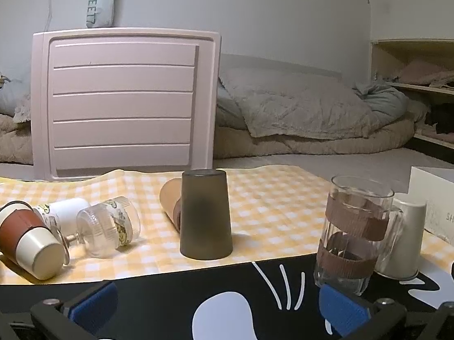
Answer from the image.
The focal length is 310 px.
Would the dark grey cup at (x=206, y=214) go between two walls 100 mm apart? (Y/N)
Y

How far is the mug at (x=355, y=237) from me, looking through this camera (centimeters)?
30.5 cm

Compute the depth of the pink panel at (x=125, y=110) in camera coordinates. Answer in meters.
0.759 m

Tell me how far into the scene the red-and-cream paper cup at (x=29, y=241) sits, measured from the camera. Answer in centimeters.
32.9 cm

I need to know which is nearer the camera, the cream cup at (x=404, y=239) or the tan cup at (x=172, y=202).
The cream cup

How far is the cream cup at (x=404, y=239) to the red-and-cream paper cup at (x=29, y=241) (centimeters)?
48.1 cm

